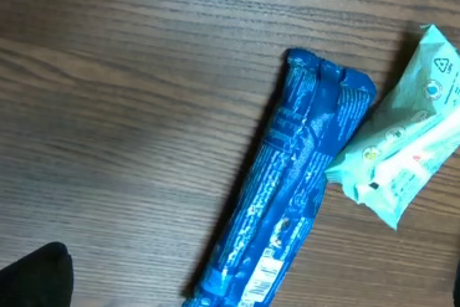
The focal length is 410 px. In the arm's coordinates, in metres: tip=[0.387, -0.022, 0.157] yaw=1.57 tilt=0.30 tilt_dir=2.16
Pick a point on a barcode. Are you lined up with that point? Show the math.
Barcode: at (269, 267)
Where the gripper would land: (191, 103)
Error right in the picture ≈ 0.046 m
Error up in the picture ≈ -0.110 m
Picture right, in the arm's axes = (cos(yaw), sin(yaw)) = (cos(1.57), sin(1.57)) = (0.001, 1.000)
Picture up, in the arm's axes = (-sin(yaw), cos(yaw)) = (-1.000, 0.001)
Move = error right × picture right + error up × picture up = 0.046 × (0.001, 1.000) + (-0.110) × (-1.000, 0.001) = (0.110, 0.046) m
New position = tip + move = (0.387, -0.022) + (0.110, 0.046) = (0.497, 0.024) m
Distance to move = √(0.110² + 0.046²) = 0.119 m
Lined up (within 0.02 m)? 0.119 ≥ 0.02, so no
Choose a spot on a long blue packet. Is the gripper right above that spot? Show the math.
Long blue packet: at (328, 91)
Where the gripper would land: (191, 103)
Error right in the picture ≈ 0.081 m
Error up in the picture ≈ 0.008 m
Picture right, in the arm's axes = (cos(yaw), sin(yaw)) = (cos(1.57), sin(1.57)) = (0.001, 1.000)
Picture up, in the arm's axes = (-sin(yaw), cos(yaw)) = (-1.000, 0.001)
Move = error right × picture right + error up × picture up = 0.081 × (0.001, 1.000) + 0.008 × (-1.000, 0.001) = (-0.008, 0.081) m
New position = tip + move = (0.387, -0.022) + (-0.008, 0.081) = (0.379, 0.059) m
Distance to move = √((-0.008)² + 0.081²) = 0.081 m
Lined up (within 0.02 m)? 0.081 ≥ 0.02, so no
